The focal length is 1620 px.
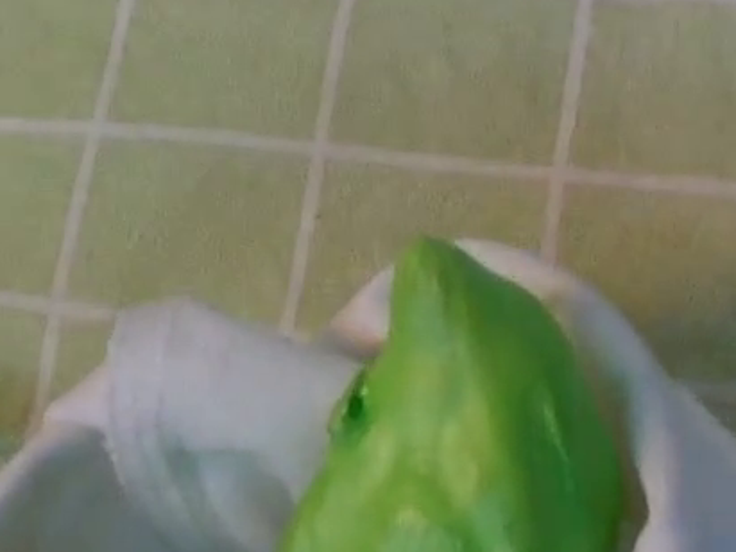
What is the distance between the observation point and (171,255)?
355 mm

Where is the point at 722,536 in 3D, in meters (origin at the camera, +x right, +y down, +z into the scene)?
(0.049, 0.037, 0.232)

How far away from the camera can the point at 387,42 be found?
365 mm

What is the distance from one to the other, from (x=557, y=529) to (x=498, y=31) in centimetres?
16.5

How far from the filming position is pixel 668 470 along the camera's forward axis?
234 millimetres

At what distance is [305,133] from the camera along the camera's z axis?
1.183ft

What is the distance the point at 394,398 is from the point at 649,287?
0.12 meters

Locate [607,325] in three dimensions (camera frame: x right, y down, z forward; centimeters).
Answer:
(3.7, 0.8, 26.0)

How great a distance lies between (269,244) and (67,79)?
6.2 centimetres

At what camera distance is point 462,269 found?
0.773 feet

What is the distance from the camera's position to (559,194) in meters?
0.35

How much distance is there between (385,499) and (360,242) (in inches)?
5.00

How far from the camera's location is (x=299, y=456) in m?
0.25

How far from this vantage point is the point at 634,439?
0.24 meters

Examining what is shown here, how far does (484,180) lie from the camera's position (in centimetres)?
35.4

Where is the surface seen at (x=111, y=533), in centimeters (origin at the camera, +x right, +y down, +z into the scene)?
(-4.3, 4.3, 26.8)
